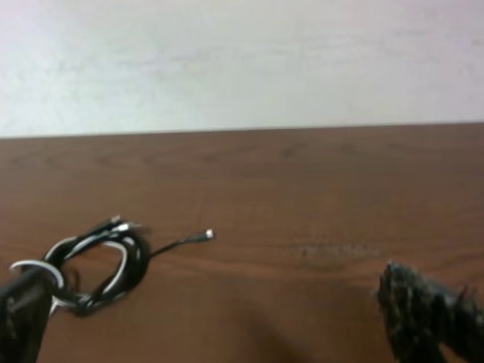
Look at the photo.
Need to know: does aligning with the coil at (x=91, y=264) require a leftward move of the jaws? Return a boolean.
True
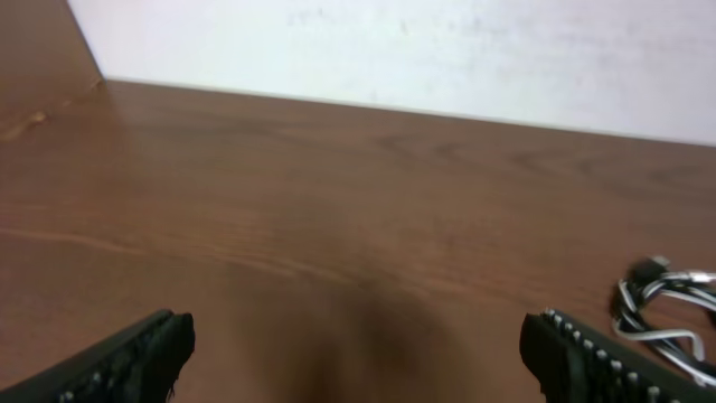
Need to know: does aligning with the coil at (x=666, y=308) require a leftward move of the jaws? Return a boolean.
False
